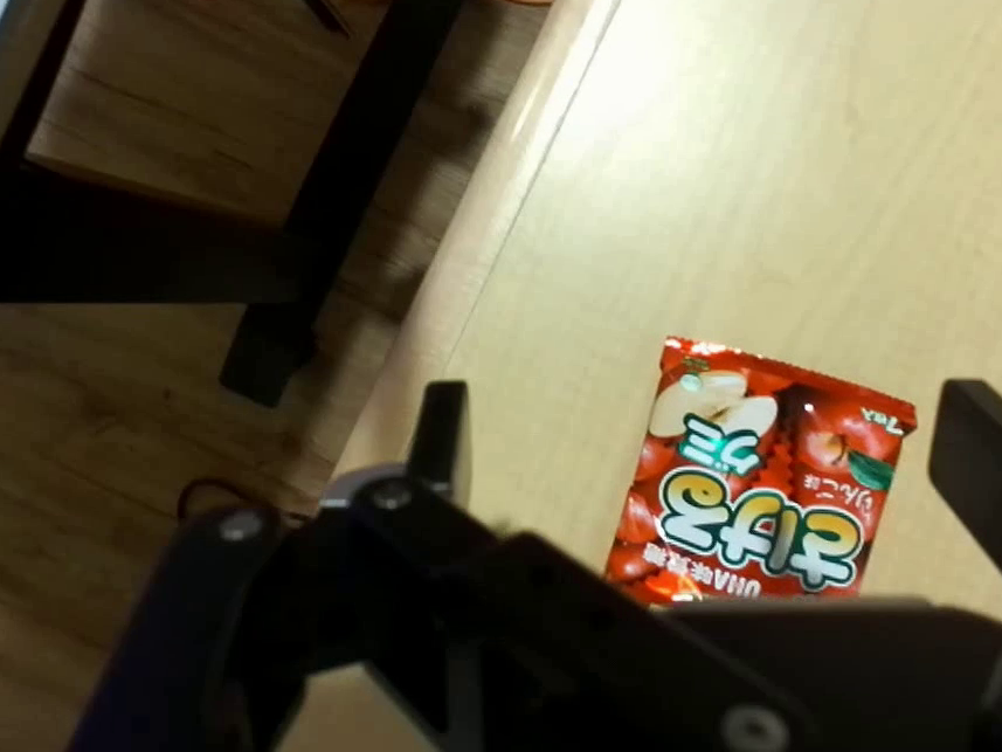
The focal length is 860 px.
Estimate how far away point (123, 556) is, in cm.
116.1
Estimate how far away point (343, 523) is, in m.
0.11
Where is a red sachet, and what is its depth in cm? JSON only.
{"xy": [761, 477], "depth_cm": 32.0}
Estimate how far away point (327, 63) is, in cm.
112.9
